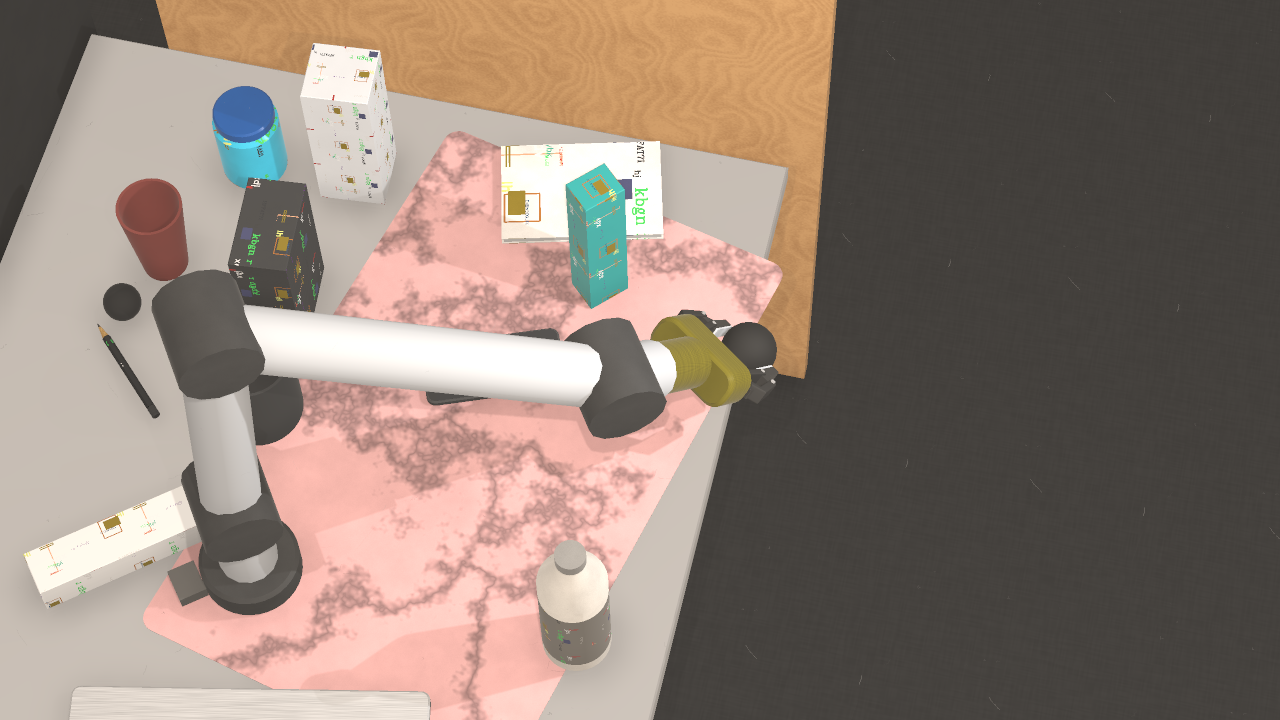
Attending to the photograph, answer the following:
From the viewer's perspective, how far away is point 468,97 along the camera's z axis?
11.345 ft

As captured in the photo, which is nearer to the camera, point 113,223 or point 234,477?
point 234,477

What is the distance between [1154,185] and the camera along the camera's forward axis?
13.189ft

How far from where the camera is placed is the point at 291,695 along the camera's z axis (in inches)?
109.24

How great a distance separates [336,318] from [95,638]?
0.534 metres

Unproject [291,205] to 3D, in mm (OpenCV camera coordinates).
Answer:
(-349, -155, 2860)

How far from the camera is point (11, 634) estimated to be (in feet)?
9.262

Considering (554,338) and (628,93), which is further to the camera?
(628,93)

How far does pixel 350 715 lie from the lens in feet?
9.068

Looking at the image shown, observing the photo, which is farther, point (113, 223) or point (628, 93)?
point (628, 93)

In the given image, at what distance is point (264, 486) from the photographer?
2708 mm

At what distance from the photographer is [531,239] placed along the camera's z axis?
3.028 m

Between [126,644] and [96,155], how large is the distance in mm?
579

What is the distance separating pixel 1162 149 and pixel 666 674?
106.6 cm

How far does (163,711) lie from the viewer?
9.083ft

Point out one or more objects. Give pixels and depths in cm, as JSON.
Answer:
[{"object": "jar", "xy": [249, 135], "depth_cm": 297.7}, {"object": "block", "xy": [187, 583], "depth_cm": 283.0}]

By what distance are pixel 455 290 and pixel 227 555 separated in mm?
438

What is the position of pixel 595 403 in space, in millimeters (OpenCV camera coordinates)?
(-40, 39, 2581)
